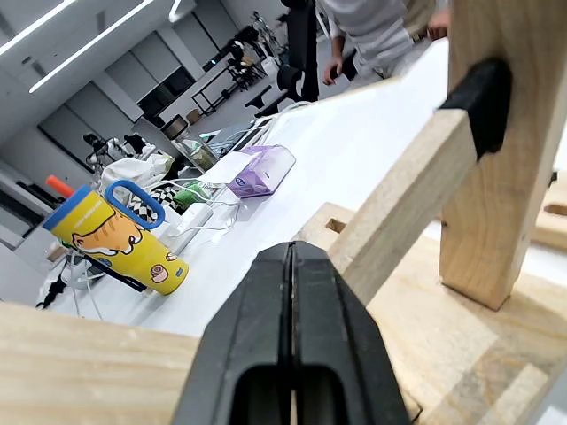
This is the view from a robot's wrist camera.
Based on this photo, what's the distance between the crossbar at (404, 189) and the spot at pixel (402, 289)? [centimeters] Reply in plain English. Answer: Straight-line distance, the crossbar at (404, 189) to the spot at pixel (402, 289): 12.7 cm.
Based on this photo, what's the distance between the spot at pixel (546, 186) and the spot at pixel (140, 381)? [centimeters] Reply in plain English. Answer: Straight-line distance, the spot at pixel (546, 186) to the spot at pixel (140, 381): 16.8 cm.
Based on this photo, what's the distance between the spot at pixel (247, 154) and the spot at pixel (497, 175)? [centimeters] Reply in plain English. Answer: Straight-line distance, the spot at pixel (247, 154) to the spot at pixel (497, 175): 42.7 cm.
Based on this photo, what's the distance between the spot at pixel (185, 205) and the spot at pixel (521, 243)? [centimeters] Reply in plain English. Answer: Straight-line distance, the spot at pixel (185, 205) to the spot at pixel (521, 243): 65.8 cm.
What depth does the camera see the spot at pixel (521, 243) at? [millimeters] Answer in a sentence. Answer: The estimated depth of the spot at pixel (521, 243) from the camera is 123 mm.
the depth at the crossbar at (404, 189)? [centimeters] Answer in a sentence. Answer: Along the camera's viewing axis, the crossbar at (404, 189) is 8.9 cm out.
